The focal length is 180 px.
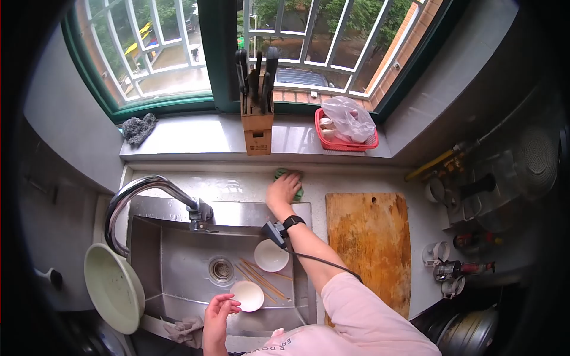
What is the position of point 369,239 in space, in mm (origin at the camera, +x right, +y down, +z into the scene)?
(236, 213, 511)

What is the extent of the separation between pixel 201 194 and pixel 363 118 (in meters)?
0.52

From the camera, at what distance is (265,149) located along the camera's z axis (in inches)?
19.21

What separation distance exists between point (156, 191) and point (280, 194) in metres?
0.44

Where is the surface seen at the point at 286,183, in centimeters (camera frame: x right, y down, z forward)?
(-2.2, 3.4, 53.2)

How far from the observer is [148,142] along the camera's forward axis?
0.47 meters

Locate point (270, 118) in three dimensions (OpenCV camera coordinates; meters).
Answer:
(-0.051, -0.113, 0.375)

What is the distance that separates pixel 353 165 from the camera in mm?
598

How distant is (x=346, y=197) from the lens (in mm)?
565

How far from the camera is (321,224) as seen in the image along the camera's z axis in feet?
1.83

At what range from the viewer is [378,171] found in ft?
2.07

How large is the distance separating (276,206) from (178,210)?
0.34 m

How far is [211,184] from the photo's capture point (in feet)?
1.84

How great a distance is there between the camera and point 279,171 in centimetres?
56.1

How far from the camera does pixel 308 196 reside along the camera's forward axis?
0.58 metres

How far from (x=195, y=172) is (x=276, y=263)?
45.5cm
